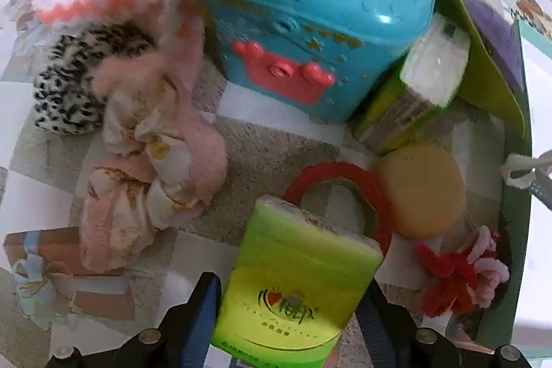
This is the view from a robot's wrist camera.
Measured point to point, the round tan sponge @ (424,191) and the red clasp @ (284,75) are 8.5 centimeters apart.
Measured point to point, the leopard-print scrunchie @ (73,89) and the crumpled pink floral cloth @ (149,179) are 7.1 centimeters apart.
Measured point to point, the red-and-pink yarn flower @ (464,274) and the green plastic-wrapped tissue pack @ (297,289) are 8.6 centimeters apart.
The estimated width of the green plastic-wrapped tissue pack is 4.5 centimeters.
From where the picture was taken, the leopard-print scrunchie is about 11.7 centimeters away.
